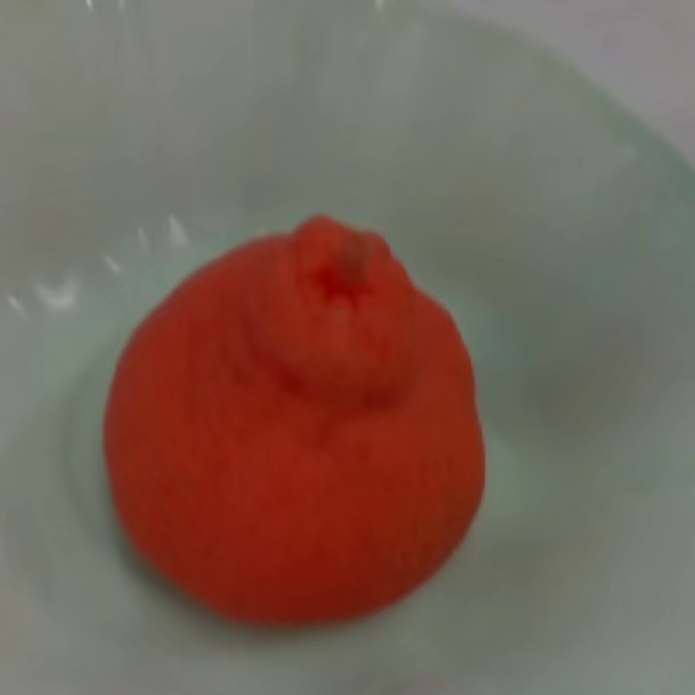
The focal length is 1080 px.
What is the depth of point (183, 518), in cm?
22.3
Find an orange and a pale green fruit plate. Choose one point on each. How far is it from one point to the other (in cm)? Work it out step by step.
Orange: at (297, 445), depth ≈ 21.4 cm
Pale green fruit plate: at (626, 587), depth ≈ 23.0 cm
Offset in the image plane ≈ 7.6 cm
Depth offset = 23.0 - 21.4 = 1.6 cm
Distance = √(offset in the image plane² + depth offset²) = √(7.6² + 1.6²) = 7.8 cm
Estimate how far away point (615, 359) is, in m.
0.26
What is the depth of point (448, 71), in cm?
28.4
